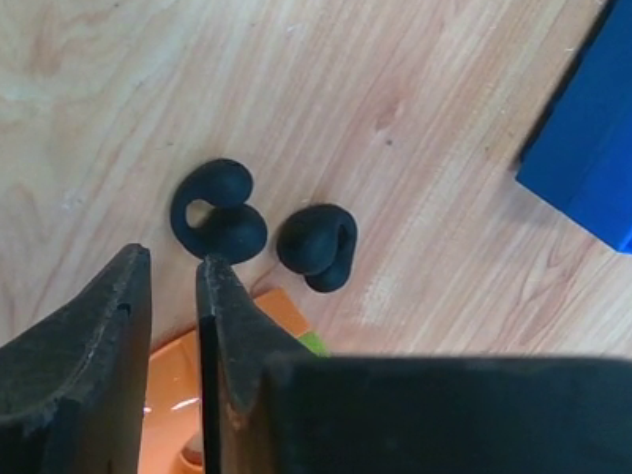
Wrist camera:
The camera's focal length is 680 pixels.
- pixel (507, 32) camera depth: 185 millimeters.
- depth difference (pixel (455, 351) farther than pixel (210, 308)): 152 millimeters.
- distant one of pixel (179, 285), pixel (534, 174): Pixel (534, 174).
